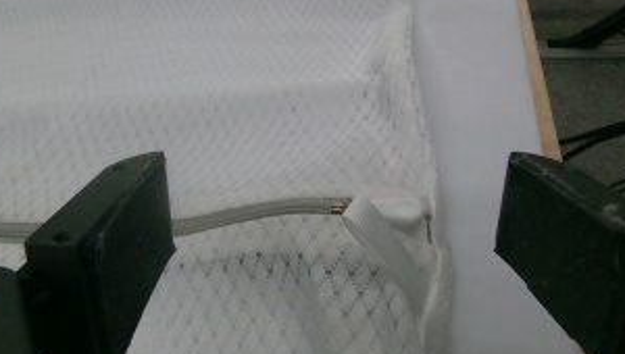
The spot at pixel column 203, row 61 vs the spot at pixel column 348, row 175: how much deeper into the scene is the first? Report lengths in meters.
0.070 m

Please determine how far apart the spot at pixel column 315, row 211 and the spot at pixel column 444, row 36 are. Report lengths in meters.
0.130 m

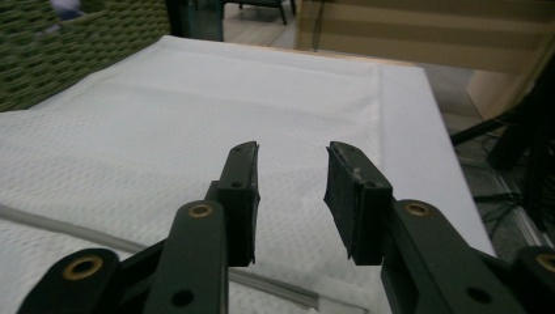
The spot at pixel column 152, row 96 vs the spot at pixel column 100, row 242: how much deeper into the scene is the first? Report lengths in meters.
0.164 m

Please determine how far apart the spot at pixel column 470, row 85 and the spot at pixel column 152, row 96 are. Report lengths in meters.
2.268 m

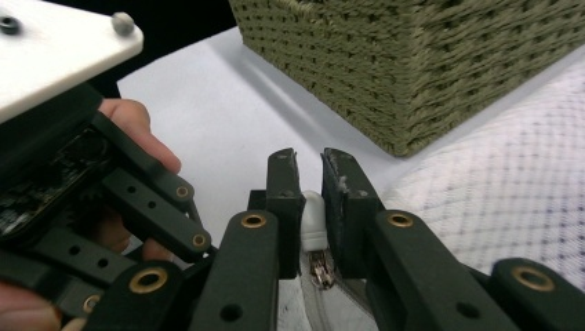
Please determine how far apart the spot at pixel column 53, row 31 and the spot at pixel column 105, row 155 are. Report lengths in meters.
0.053 m

